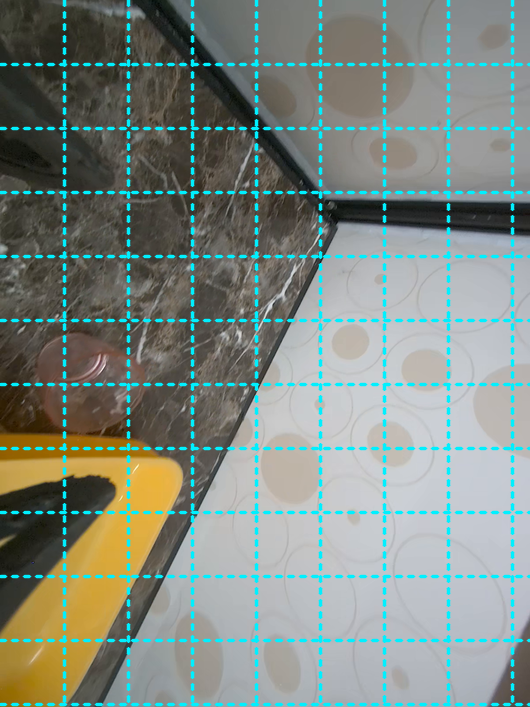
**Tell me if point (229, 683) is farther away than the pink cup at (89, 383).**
yes

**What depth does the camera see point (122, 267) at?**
approximately 300 millimeters

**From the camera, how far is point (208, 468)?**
approximately 514 millimeters

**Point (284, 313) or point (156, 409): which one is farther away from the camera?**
point (284, 313)

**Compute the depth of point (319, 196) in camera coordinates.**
approximately 484 millimeters

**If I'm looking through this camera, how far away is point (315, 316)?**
approximately 522 millimeters

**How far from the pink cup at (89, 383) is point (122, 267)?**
approximately 124 millimeters

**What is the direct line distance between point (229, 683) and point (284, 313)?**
approximately 567 millimeters

